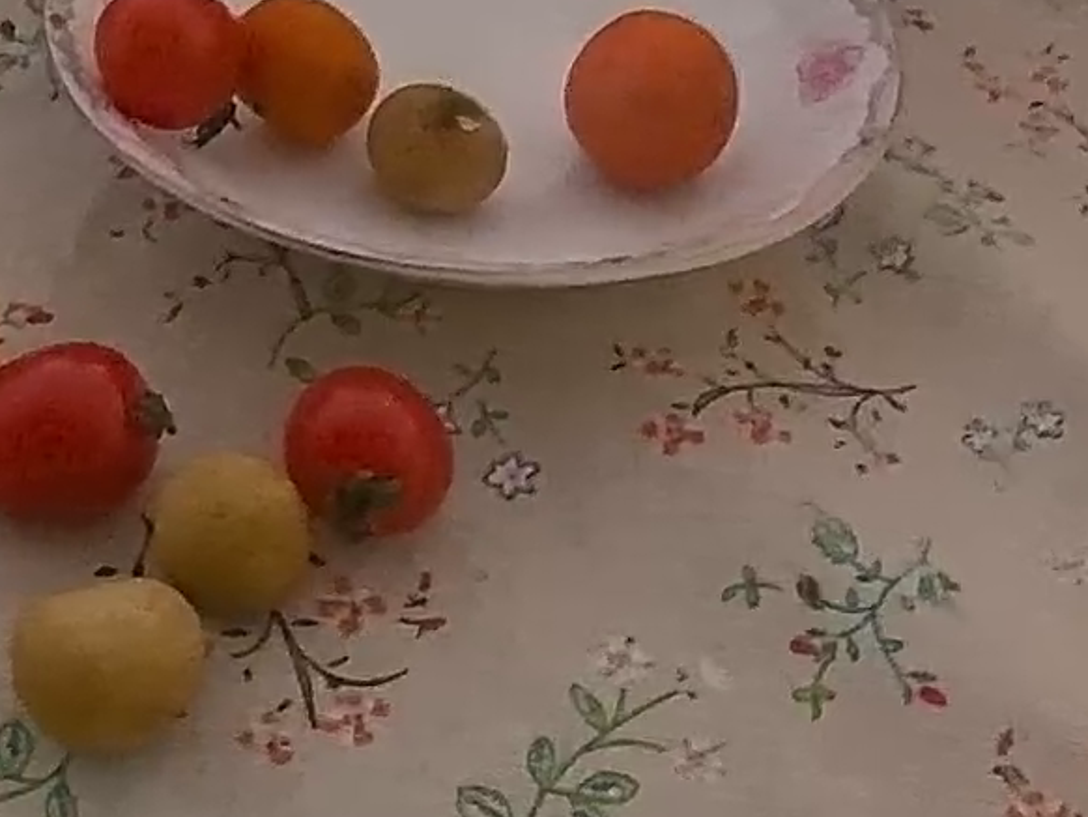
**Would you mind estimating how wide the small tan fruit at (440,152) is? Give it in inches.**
Roughly 1.1 inches.

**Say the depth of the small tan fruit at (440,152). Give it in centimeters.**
The camera is 25.8 centimeters from the small tan fruit at (440,152).

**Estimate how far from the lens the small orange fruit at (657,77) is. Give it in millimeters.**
It's 259 millimeters away.

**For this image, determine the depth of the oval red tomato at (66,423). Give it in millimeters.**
It's 223 millimeters away.

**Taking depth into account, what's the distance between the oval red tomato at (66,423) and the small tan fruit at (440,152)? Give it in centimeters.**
approx 9.0 centimeters

